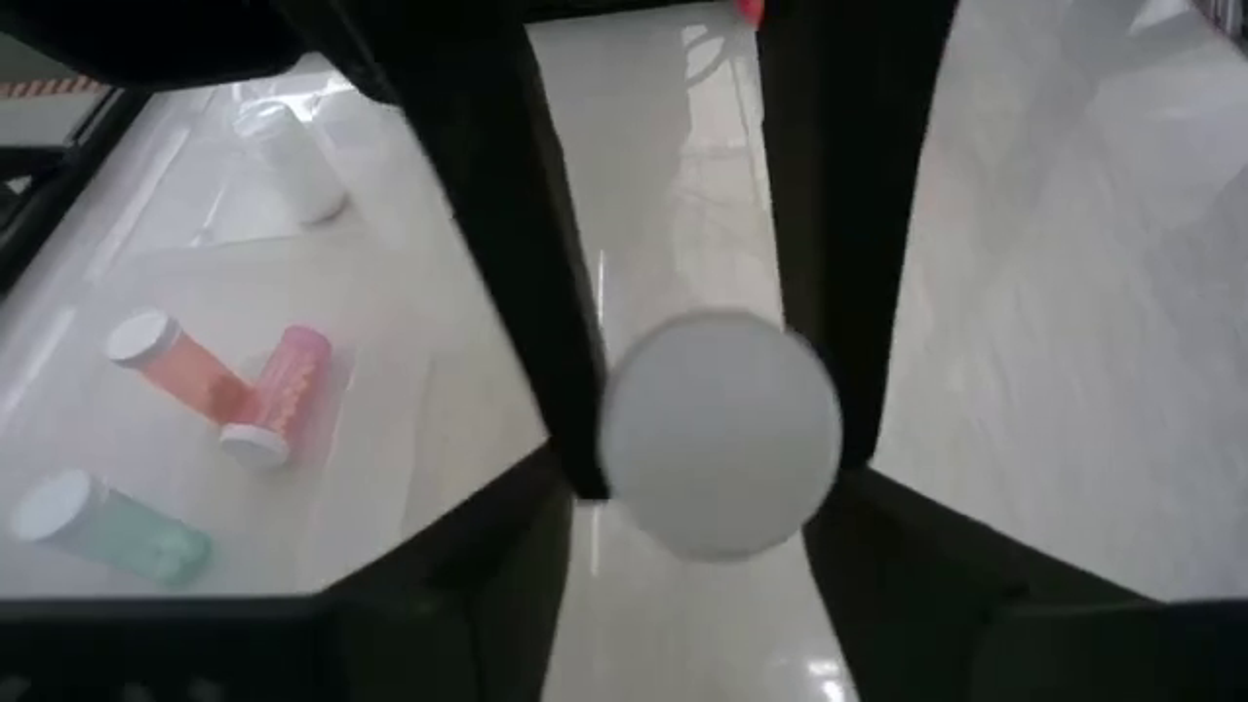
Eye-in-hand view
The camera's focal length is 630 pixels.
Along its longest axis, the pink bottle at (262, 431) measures 6.6 centimeters.
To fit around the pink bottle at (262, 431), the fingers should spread 2.4 centimeters.
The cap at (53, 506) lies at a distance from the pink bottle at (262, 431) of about 6.9 centimeters.
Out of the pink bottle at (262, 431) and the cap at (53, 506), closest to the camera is the cap.
